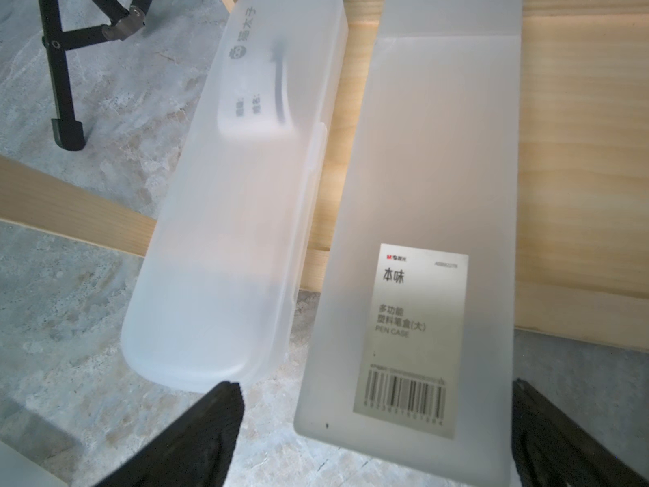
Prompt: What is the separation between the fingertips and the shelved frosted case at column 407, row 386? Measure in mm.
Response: 17 mm

